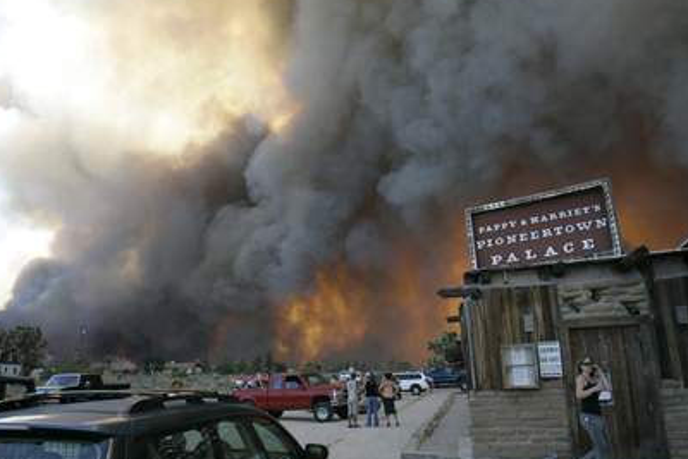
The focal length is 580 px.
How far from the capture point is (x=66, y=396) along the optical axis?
149 inches

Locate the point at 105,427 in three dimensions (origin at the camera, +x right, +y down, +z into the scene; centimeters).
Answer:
(-119, 99, 280)

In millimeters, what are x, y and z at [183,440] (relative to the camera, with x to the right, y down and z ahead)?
(-916, 1202, 3227)

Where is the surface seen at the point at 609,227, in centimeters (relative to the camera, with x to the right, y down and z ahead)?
(511, -3, 1166)

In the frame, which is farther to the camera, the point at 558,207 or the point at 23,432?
the point at 558,207

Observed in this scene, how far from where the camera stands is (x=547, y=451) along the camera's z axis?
9645 millimetres

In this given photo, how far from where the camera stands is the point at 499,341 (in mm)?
10290

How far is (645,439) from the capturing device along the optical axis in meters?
9.50

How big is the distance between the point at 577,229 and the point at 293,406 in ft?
43.7

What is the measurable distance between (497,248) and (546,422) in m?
3.75

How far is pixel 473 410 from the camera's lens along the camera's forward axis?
10.1 m

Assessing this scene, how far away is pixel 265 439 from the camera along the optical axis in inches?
169

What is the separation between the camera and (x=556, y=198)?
40.1 ft

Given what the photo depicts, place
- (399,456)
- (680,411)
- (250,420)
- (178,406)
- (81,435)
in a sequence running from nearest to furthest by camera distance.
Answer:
1. (81,435)
2. (178,406)
3. (250,420)
4. (680,411)
5. (399,456)

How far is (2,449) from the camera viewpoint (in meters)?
2.81

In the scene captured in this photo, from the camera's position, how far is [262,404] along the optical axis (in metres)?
21.9

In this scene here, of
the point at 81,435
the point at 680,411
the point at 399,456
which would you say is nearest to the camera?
the point at 81,435

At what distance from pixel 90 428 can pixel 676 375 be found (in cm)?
945

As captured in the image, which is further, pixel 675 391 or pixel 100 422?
pixel 675 391

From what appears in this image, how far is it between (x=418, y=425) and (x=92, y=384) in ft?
34.7

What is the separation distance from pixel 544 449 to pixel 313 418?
14097 millimetres

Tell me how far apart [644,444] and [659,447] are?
0.69ft
